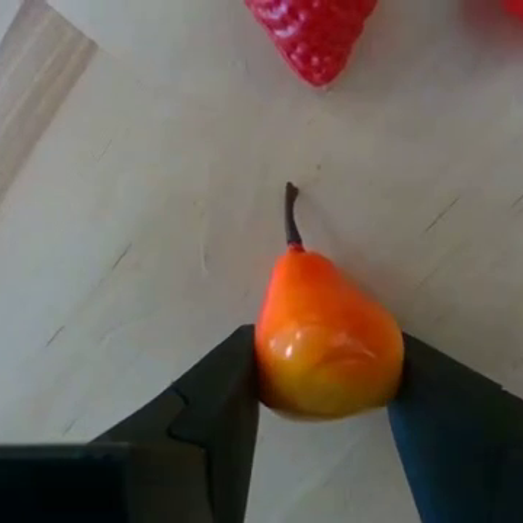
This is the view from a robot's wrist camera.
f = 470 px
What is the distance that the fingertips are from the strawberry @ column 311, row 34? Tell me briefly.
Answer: 6.6 centimetres away.
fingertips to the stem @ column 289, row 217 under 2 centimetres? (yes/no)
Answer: no
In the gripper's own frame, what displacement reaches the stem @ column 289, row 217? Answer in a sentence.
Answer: It's 0.8 centimetres to the left, 2.9 centimetres up and 0.9 centimetres forward in the gripper's frame.
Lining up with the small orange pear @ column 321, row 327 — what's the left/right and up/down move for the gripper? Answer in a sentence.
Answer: 0.2 centimetres to the left and 1.5 centimetres up should do it.
